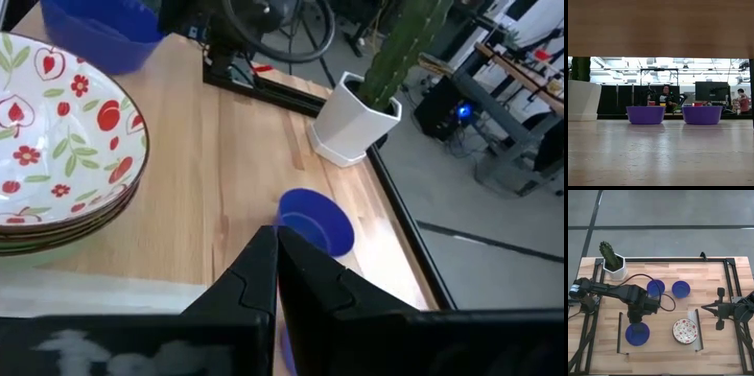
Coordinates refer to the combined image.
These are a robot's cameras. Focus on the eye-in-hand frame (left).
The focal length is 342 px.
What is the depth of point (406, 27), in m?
0.542
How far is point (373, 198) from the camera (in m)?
0.658
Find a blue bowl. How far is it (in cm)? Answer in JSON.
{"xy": [313, 222], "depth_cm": 53.4}
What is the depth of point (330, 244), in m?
0.510
